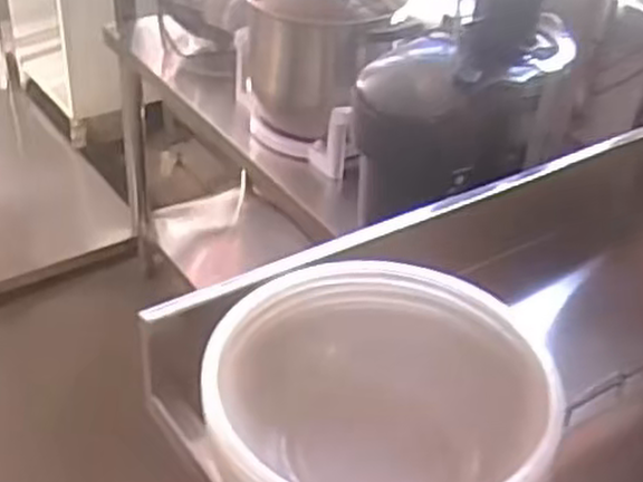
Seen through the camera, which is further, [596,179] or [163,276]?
[163,276]

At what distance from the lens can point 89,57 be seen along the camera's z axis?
2.804m

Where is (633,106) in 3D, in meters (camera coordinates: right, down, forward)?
(0.631, -0.272, 1.754)

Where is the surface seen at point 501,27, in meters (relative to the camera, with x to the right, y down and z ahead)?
(0.242, -0.287, 1.161)

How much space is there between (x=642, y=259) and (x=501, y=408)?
595 millimetres

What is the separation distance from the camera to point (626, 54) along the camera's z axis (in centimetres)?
172.9

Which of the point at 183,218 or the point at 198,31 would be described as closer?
the point at 198,31

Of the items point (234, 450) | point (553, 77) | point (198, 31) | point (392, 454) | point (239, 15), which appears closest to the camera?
point (234, 450)

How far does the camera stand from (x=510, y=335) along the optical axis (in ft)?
2.624

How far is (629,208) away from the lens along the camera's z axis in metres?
1.242

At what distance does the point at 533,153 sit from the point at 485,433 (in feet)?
1.892

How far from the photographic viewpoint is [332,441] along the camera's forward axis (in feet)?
2.614

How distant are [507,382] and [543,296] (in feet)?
2.559

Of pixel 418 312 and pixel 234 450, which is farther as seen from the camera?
pixel 418 312

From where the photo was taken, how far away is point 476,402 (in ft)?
2.586

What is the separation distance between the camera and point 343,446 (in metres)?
0.794

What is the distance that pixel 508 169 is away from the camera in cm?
120.5

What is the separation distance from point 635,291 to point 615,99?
0.620 metres

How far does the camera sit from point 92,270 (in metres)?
2.374

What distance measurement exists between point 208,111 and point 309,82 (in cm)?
41.7

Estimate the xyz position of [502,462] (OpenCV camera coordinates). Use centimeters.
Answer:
(15.9, 19.4, 75.4)

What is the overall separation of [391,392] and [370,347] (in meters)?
0.048

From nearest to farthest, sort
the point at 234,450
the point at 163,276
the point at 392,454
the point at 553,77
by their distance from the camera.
1. the point at 234,450
2. the point at 392,454
3. the point at 553,77
4. the point at 163,276
